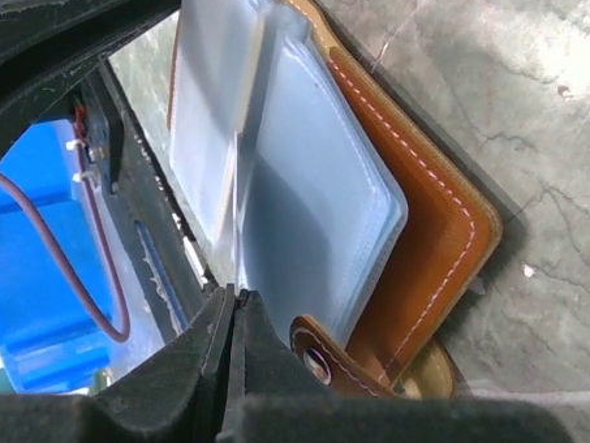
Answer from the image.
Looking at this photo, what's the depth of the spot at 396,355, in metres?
The camera is 0.133 m from the spot at 396,355.

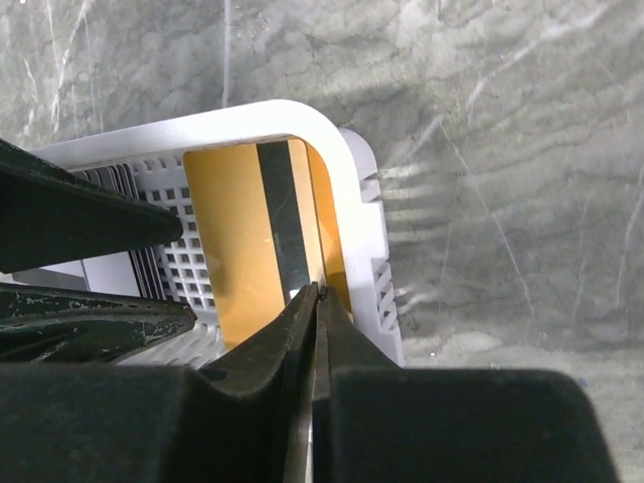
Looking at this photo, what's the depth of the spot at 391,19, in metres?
The camera is 0.130 m from the spot at 391,19.

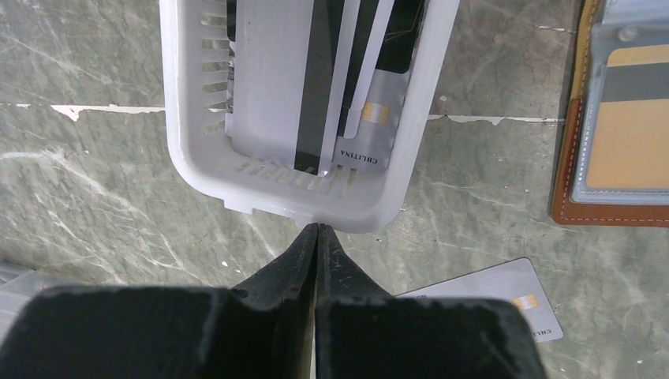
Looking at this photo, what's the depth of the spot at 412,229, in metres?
The camera is 0.183 m from the spot at 412,229.

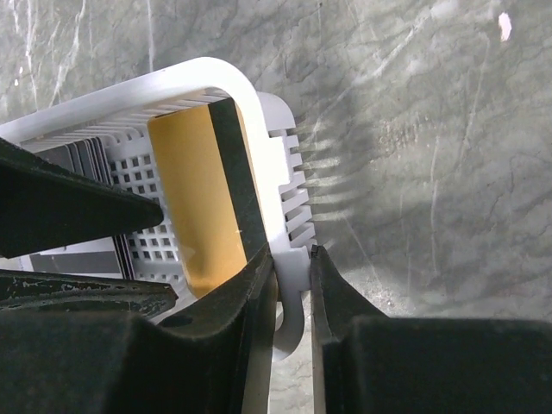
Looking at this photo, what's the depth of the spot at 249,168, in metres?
The camera is 0.150 m from the spot at 249,168.

